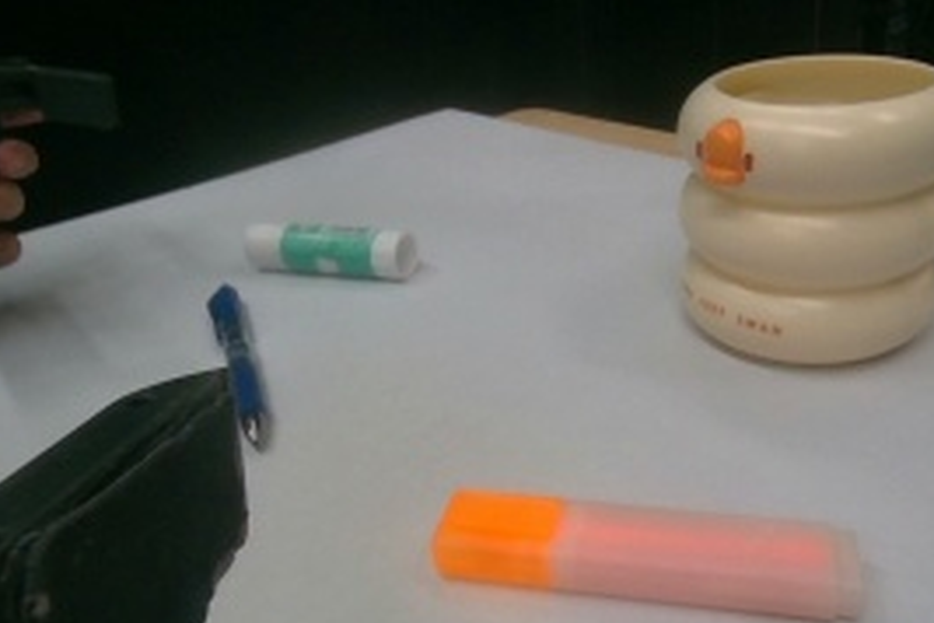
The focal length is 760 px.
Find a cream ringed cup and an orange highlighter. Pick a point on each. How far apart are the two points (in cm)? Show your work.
Cream ringed cup: at (820, 218), depth ≈ 26.0 cm
Orange highlighter: at (648, 554), depth ≈ 20.1 cm
Gap across the image ≈ 12.0 cm
Depth gap = 26.0 − 20.1 = 5.9 cm
Straight-line distance = √(gap across the image² + depth gap²) = √(12.0² + 5.9²) = 13.4 cm
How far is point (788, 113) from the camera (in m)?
0.250
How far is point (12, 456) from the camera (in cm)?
29.6
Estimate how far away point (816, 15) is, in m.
1.373
